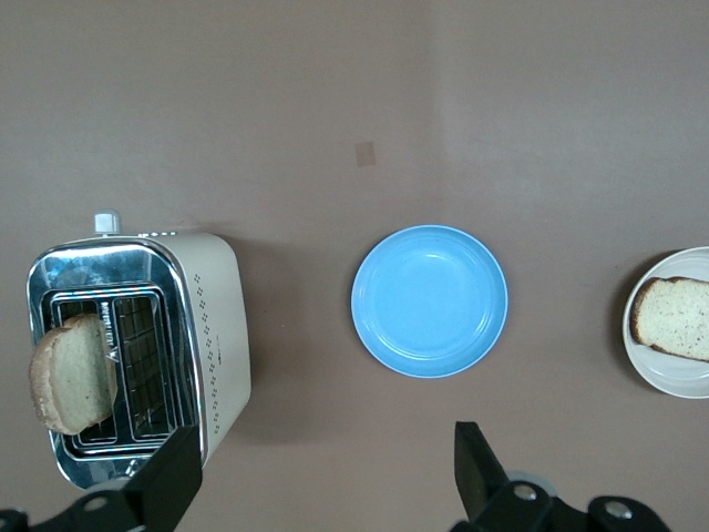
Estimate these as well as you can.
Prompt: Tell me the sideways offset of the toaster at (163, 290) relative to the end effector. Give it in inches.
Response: Left by 6.6 inches

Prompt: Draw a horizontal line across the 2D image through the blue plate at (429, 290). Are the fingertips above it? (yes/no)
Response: No

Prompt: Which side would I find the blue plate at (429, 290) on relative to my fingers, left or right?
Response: Right

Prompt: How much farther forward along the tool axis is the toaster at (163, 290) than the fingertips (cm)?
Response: Approx. 22.9 centimeters

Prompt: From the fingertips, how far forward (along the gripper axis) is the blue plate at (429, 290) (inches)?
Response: Approx. 15.8 inches

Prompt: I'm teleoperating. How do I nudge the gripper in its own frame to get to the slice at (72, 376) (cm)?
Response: Left by 24.6 centimeters; down by 5.1 centimeters; forward by 21.2 centimeters

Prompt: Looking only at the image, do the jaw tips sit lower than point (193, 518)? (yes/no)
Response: No

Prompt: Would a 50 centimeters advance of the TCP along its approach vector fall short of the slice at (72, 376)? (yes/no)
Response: No

